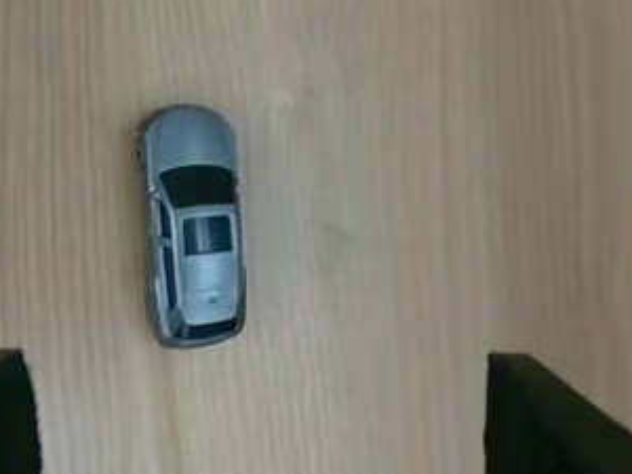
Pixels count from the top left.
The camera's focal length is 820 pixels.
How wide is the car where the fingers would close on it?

approximately 2.5 cm

